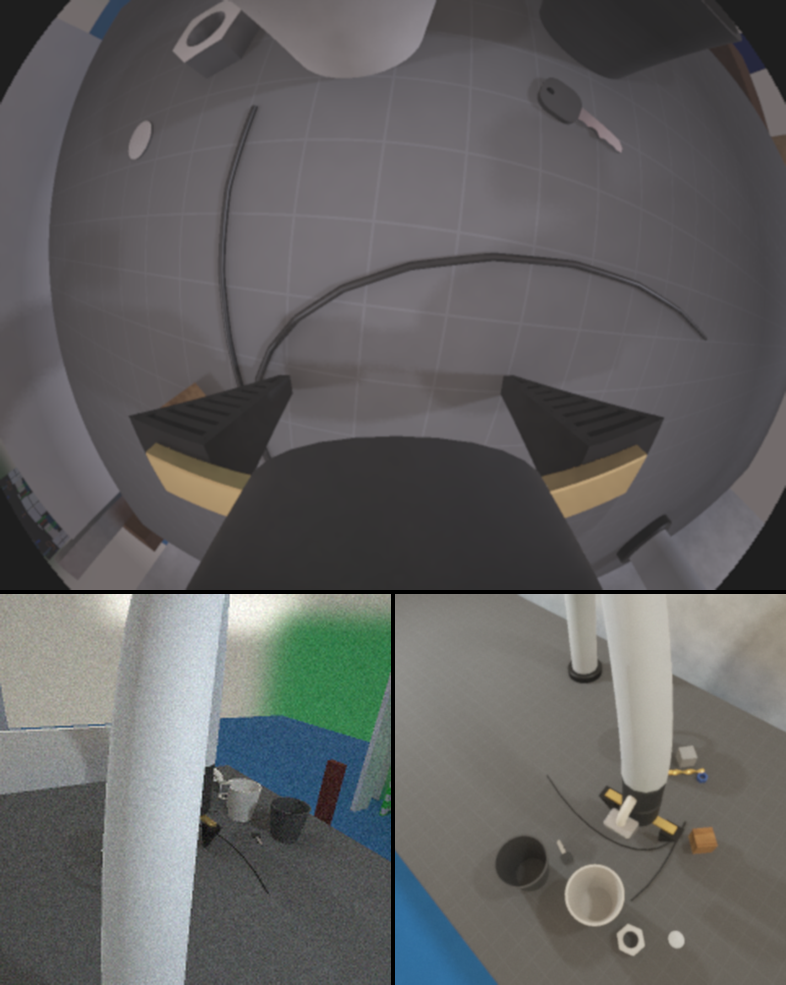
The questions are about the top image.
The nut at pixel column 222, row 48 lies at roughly 0.071 m from the camera.
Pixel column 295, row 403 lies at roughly 0.113 m from the camera.
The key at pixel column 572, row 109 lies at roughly 0.081 m from the camera.
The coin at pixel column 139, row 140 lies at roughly 0.090 m from the camera.
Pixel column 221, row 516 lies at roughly 0.141 m from the camera.
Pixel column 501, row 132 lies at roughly 0.089 m from the camera.
